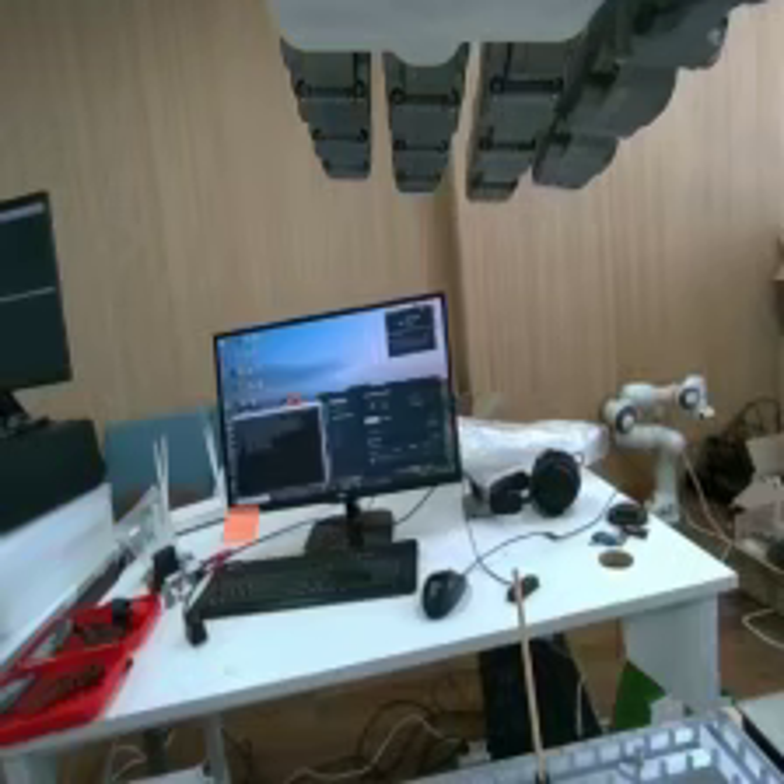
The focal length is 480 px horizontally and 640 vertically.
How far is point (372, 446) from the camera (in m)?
1.08
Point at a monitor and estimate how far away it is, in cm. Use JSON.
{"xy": [344, 407], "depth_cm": 108.8}
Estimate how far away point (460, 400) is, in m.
2.56
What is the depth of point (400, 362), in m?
1.08
